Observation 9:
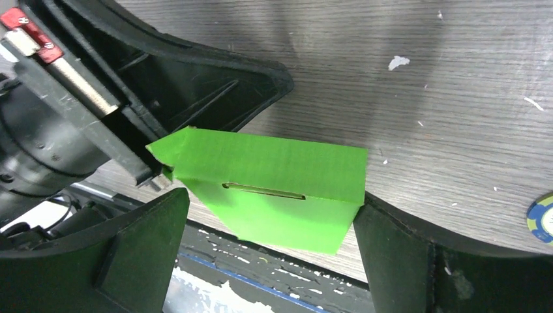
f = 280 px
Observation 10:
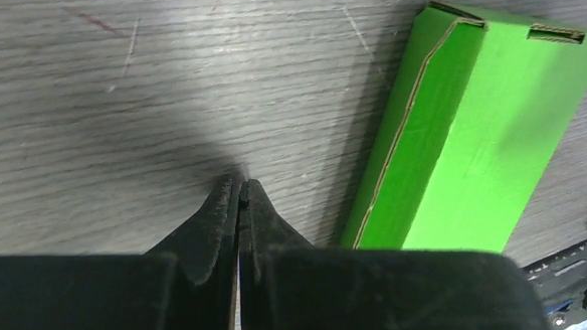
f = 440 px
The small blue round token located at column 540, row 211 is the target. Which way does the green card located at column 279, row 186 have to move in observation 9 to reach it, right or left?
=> Right
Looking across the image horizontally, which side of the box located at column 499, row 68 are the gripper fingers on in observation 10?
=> Left
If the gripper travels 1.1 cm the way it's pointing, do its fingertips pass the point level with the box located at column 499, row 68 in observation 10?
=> No
